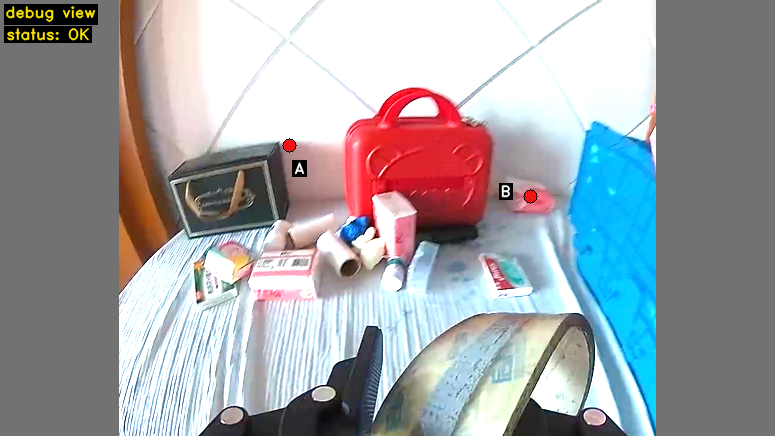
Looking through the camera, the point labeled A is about 708mm away.
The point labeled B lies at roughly 721mm from the camera.
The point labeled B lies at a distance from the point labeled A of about 619mm.
